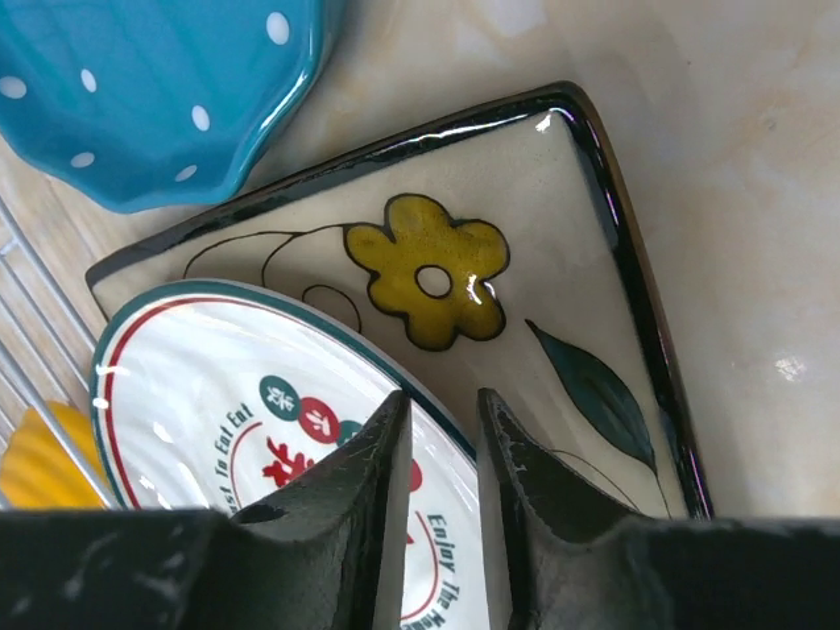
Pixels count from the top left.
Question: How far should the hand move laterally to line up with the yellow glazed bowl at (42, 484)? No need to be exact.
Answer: Roughly 19 centimeters to the left for the yellow glazed bowl at (42, 484).

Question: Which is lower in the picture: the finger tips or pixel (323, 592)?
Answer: Pixel (323, 592) is lower in the picture.

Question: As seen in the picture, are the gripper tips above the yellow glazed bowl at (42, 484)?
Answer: Yes.

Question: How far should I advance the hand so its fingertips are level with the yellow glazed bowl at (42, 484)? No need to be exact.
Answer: 3 centimeters more.

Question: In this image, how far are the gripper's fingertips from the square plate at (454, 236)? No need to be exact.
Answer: Something like 4 centimeters.

